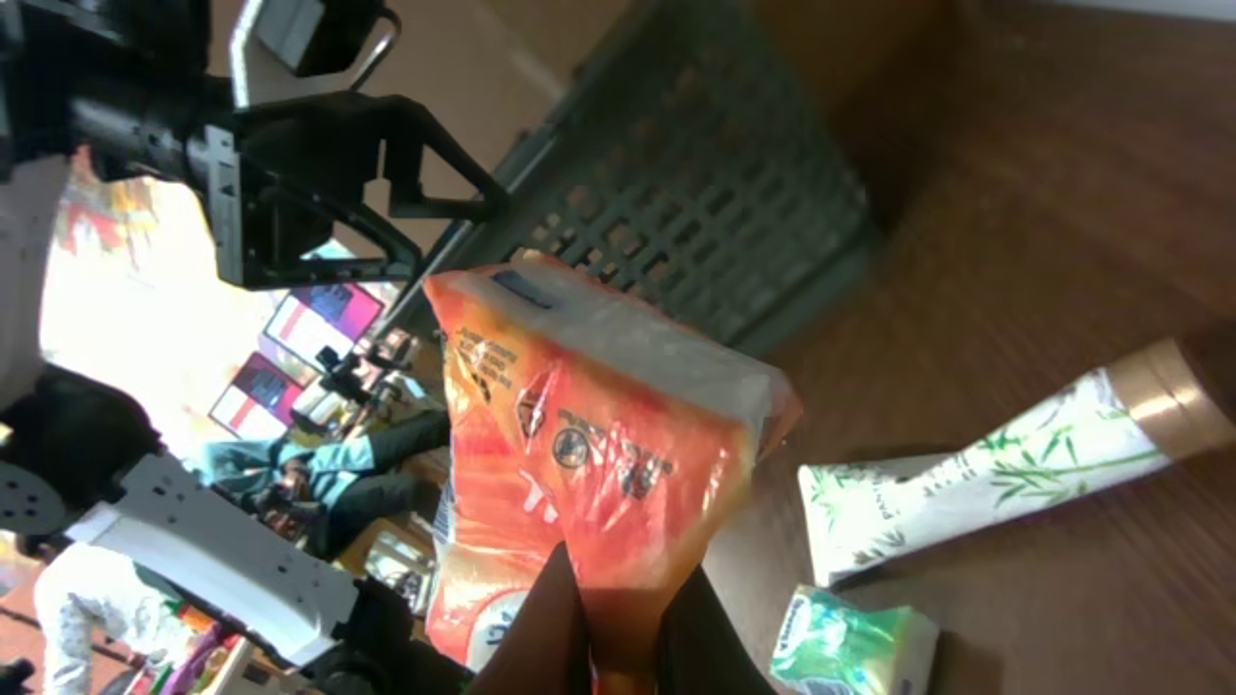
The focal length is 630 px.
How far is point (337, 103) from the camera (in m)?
0.314
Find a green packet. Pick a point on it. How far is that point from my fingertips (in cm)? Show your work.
Where the fingertips would meet: at (611, 575), depth ≈ 9.5 cm
Green packet: at (852, 653), depth ≈ 30.1 cm
Ahead = object depth - fingertip depth = 30.1 - 9.5 = 20.6 cm
Right of the fingertips ≈ 11.6 cm
Down from the fingertips ≈ 11.4 cm
Total distance = √(ahead² + right² + down²) = √(20.6² + 11.6² + 11.4²) = 26.2 cm
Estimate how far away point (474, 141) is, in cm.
83.9
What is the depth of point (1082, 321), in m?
0.357
